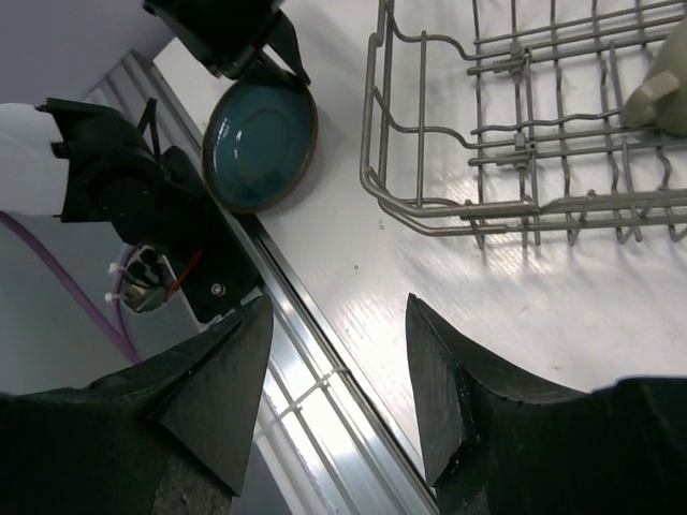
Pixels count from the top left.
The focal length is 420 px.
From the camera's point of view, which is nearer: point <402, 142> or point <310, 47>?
point <402, 142>

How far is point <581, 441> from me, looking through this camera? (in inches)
1.5 inches

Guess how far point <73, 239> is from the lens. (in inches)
19.4 inches

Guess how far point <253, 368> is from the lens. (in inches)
4.8 inches

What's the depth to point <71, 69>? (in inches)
20.5 inches

